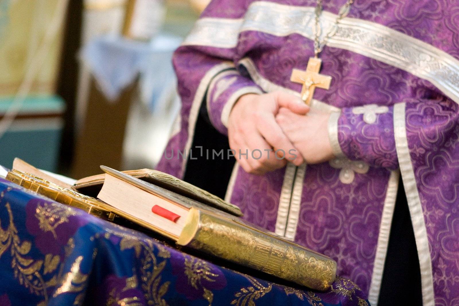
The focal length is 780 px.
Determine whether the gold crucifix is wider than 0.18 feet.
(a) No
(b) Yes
(b) Yes

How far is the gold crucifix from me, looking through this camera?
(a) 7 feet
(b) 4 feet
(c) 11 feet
(b) 4 feet

